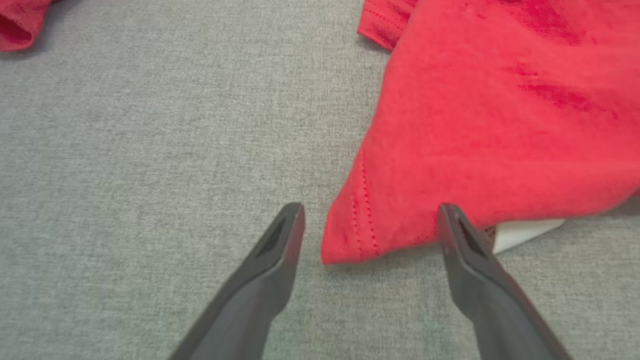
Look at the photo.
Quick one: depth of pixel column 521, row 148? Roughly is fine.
5 in.
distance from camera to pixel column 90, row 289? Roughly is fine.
5 in.
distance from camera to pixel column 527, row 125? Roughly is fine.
5 in.
